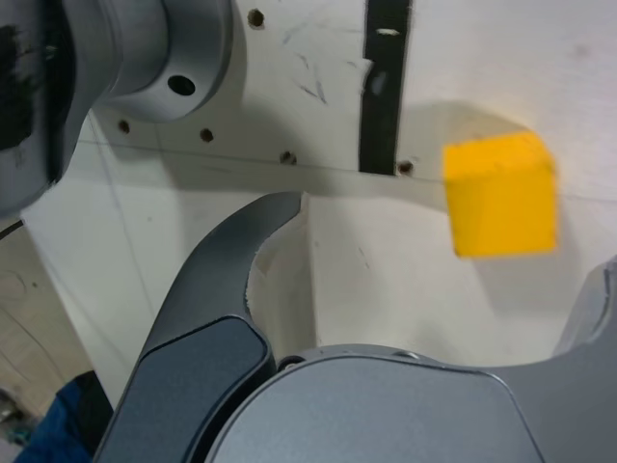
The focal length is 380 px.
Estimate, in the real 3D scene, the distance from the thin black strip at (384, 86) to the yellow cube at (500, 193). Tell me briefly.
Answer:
Estimated: 7.4cm.
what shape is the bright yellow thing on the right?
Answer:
roughly a cube
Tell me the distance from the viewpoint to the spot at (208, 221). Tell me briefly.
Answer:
That's 25.7cm.
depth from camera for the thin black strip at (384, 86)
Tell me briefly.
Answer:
That's 17.9cm.
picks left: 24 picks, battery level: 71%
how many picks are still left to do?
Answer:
there are 24 picks left.
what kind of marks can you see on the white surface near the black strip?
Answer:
it has some small round holes and a few dark scuff marks.
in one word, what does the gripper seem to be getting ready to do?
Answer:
grasping
